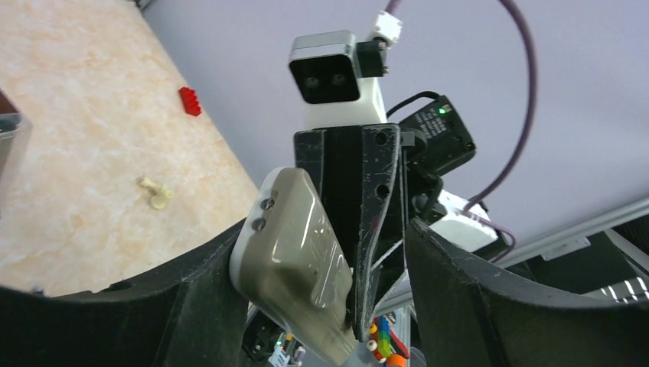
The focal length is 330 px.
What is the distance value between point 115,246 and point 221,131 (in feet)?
1.590

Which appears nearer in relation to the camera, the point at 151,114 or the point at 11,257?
the point at 11,257

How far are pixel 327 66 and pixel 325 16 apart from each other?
625 millimetres

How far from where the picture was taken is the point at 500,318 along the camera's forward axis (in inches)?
2.40

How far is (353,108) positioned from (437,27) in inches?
23.29

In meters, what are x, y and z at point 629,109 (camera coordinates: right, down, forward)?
(0.610, -0.150, 0.666)

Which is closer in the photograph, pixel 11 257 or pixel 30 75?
pixel 11 257

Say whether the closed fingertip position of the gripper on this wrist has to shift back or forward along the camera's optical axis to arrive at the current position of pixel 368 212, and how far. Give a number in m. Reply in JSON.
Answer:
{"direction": "forward", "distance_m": 0.041}

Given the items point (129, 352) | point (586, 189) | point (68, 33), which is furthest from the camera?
point (586, 189)

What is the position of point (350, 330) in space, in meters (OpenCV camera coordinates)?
(0.010, 0.072, 0.161)

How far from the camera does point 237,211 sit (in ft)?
2.407

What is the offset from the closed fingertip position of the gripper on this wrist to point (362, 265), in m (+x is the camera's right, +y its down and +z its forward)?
(0.017, 0.024, 0.025)

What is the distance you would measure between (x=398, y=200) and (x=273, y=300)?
0.127m

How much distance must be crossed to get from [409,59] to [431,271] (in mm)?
716

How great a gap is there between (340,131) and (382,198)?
55 mm

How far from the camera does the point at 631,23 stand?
62.4 centimetres

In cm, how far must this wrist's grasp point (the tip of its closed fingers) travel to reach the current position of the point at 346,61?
10.7

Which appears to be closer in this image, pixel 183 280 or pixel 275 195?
pixel 183 280

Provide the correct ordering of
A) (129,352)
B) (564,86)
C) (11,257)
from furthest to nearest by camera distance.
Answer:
(564,86), (11,257), (129,352)

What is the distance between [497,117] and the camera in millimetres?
727

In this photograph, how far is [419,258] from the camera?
0.382ft

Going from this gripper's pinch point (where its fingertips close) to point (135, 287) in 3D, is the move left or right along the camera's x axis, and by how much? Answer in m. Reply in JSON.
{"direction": "left", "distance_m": 0.043}

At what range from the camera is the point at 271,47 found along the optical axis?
31.38 inches

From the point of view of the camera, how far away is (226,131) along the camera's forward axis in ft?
2.906

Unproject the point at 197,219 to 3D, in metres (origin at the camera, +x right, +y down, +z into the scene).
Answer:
(-0.248, 0.068, 0.620)

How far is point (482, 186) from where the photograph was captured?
77.6cm

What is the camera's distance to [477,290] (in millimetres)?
74
